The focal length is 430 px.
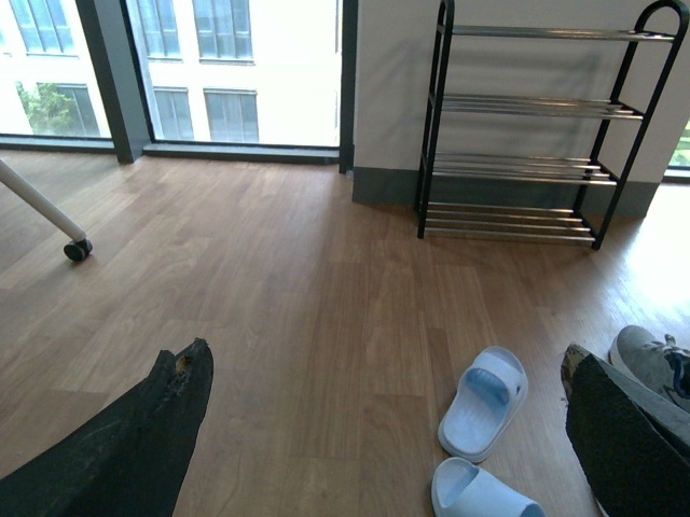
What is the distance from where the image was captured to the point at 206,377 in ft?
0.312

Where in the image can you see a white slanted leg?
(38, 200)

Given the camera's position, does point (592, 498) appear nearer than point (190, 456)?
No

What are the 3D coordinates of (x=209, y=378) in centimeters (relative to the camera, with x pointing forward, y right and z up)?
(9.7, -3.1, -2.6)

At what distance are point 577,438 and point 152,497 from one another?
0.085 metres

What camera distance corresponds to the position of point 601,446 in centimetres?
8.4

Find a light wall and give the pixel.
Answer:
(388,86)

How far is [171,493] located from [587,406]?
85mm

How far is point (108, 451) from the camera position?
6.4cm

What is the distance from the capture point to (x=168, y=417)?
0.257 ft

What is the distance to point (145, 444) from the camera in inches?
2.81

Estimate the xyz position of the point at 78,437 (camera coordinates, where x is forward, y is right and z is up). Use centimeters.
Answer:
(6.7, -4.2, -2.7)

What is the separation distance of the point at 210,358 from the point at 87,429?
32 mm

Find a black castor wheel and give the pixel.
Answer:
(76, 250)

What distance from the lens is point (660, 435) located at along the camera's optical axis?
0.070 meters

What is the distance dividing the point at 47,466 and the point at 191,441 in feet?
0.099

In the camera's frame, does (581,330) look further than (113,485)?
Yes

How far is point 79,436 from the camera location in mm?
67

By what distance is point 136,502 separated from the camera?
71 mm

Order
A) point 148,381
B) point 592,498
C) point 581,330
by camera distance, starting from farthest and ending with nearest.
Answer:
1. point 581,330
2. point 592,498
3. point 148,381
